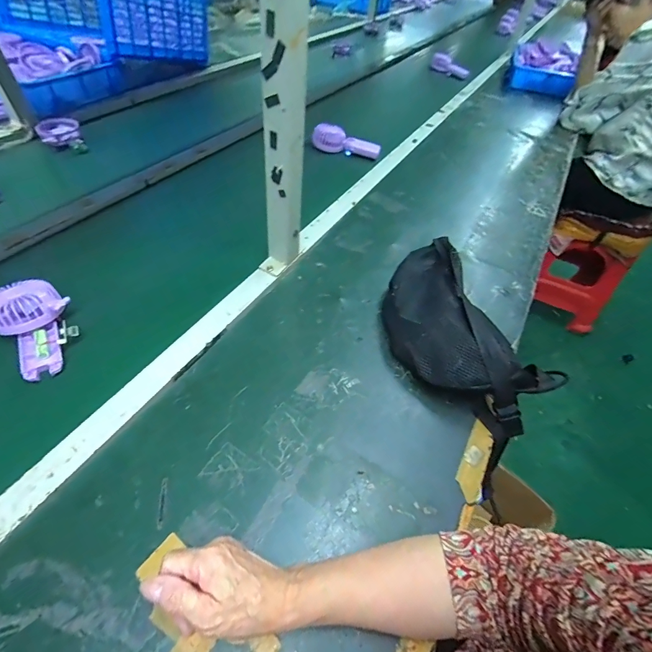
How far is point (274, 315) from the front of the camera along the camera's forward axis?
573mm

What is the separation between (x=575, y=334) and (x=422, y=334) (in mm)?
1618

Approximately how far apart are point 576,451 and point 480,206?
104.2cm

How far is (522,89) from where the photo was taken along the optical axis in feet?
5.42

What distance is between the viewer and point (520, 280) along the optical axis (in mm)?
678

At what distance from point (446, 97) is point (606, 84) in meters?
0.74

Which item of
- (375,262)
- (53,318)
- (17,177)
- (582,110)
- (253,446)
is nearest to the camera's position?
(253,446)

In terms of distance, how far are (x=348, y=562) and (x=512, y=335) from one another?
1.469ft

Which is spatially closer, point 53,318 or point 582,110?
point 53,318

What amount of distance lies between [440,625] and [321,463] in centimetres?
18.4

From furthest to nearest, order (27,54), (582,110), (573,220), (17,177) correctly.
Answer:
(573,220) > (582,110) > (27,54) > (17,177)

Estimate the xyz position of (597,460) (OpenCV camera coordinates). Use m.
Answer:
(0.982, 0.487, 1.290)

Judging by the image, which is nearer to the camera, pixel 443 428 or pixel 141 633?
pixel 141 633

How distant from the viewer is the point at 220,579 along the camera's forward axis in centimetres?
29.2

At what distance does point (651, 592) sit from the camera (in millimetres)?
208

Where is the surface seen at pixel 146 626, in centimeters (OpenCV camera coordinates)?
(-16.1, 27.0, 32.0)

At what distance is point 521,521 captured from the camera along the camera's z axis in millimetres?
847

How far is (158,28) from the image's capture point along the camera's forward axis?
114.7 cm

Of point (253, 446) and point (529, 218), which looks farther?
point (529, 218)

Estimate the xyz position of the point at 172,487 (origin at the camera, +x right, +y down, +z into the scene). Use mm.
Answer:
(-172, 181, 400)

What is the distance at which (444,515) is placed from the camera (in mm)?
396

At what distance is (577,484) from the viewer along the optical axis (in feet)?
4.31

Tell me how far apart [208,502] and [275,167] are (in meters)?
0.44
